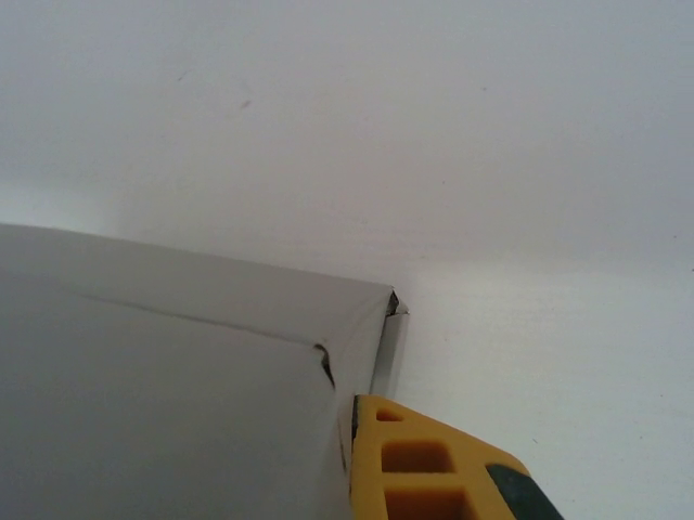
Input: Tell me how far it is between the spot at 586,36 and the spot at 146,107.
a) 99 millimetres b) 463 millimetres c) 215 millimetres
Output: c
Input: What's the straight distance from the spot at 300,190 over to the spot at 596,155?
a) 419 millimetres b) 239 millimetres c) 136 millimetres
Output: c
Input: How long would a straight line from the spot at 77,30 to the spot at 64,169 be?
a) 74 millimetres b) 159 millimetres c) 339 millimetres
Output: a
